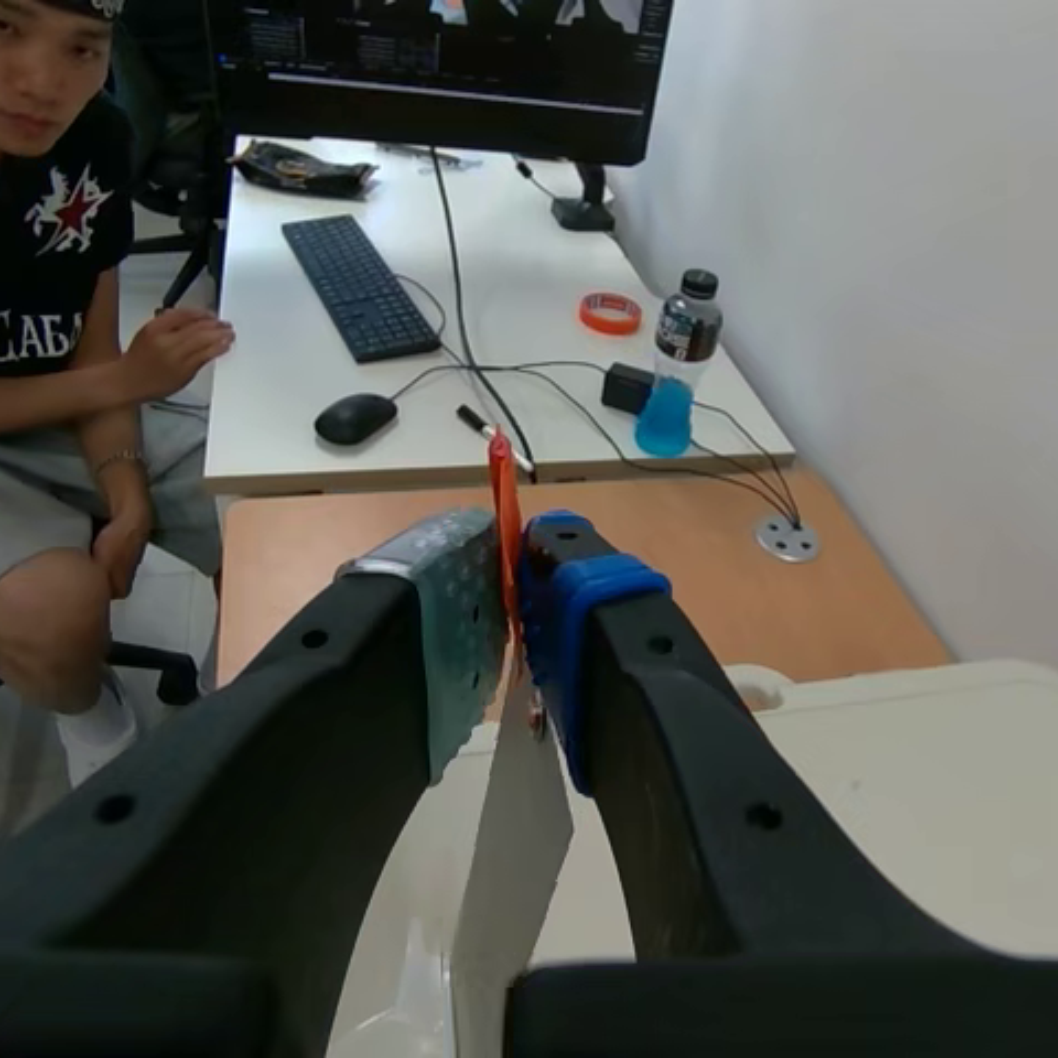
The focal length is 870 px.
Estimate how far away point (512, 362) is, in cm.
112.9
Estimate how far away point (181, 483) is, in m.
1.123
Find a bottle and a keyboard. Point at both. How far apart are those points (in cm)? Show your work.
Bottle: pixel (688, 329), depth ≈ 92.2 cm
Keyboard: pixel (380, 325), depth ≈ 112.2 cm
Difference in the image plane ≈ 38.4 cm
Depth difference = 112.2 - 92.2 = 20.0 cm
Distance = √(difference in the image plane² + depth difference²) = √(38.4² + 20.0²) = 43.3 cm
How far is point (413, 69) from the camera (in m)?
1.144
